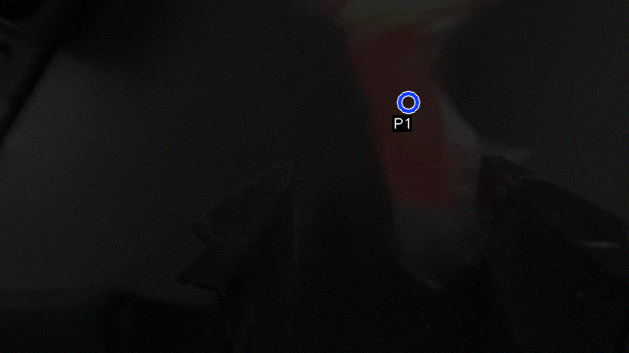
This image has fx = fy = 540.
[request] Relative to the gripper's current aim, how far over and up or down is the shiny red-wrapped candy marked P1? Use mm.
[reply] 7 right, 10 up
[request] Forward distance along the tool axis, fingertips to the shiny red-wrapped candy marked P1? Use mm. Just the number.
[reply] 25
